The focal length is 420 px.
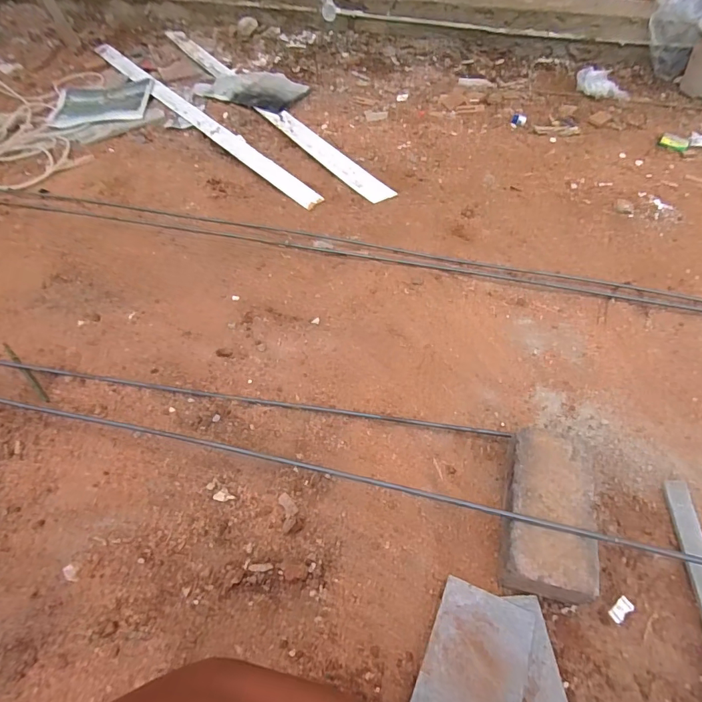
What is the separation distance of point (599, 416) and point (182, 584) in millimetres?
688

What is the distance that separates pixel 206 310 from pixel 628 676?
87.1 centimetres

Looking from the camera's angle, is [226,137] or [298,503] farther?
[226,137]

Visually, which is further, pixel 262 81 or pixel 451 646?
pixel 262 81

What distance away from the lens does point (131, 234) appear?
3.515 feet

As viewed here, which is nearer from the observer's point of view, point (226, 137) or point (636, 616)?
point (636, 616)

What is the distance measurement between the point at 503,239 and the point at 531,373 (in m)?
0.385

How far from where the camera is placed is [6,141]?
1437 mm

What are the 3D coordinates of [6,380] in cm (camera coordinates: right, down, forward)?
(-62.2, 5.3, 78.0)

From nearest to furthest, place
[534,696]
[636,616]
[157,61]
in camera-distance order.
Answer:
[534,696]
[636,616]
[157,61]

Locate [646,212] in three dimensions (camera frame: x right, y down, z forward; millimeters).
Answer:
(732, -342, 1034)

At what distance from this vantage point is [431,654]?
1.671 ft

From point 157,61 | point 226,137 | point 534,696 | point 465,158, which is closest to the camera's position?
point 534,696

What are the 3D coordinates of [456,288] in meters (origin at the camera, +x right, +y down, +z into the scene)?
(0.226, -0.134, 0.902)

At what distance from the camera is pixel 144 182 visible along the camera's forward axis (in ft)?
4.152

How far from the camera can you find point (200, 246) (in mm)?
1047

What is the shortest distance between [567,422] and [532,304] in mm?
269

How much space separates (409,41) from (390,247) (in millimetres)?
1241

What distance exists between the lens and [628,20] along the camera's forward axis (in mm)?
1484

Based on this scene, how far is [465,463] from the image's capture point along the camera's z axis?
2.196 feet

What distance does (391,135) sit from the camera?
4.412ft

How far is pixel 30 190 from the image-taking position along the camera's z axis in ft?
4.056

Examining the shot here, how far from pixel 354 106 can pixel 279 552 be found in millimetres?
1433
